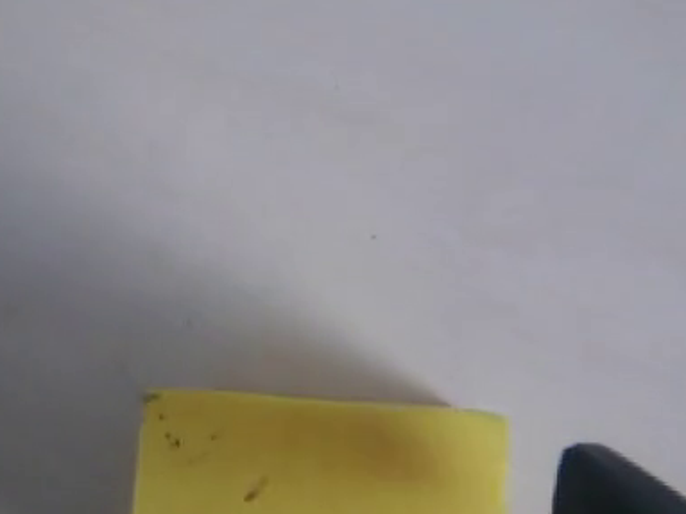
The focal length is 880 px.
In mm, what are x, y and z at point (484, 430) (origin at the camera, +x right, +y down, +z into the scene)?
(22, 28, 143)

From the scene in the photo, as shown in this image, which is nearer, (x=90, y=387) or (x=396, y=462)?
(x=396, y=462)

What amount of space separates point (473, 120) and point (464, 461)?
0.317 feet

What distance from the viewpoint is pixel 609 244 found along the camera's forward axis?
0.683 feet

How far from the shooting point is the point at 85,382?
202mm

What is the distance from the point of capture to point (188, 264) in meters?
0.206

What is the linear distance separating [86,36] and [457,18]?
3.56 inches

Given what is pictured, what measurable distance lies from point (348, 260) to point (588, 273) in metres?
0.054

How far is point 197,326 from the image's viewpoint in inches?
8.03

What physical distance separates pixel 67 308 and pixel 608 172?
13.0 cm

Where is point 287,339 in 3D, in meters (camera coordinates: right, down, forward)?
(-0.013, 0.019, 0.204)

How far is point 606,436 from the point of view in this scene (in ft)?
0.660

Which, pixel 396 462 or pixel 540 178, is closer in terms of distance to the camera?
pixel 396 462

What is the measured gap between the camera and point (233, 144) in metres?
0.211

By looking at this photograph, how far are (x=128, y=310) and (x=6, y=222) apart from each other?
3.7 centimetres

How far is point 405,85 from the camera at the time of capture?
0.214 meters

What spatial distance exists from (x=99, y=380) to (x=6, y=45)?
0.285 ft

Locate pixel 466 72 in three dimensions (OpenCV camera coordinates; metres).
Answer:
(0.029, -0.044, 0.215)

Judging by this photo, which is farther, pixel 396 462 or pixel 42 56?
pixel 42 56

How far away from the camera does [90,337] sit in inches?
8.01

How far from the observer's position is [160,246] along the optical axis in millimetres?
207
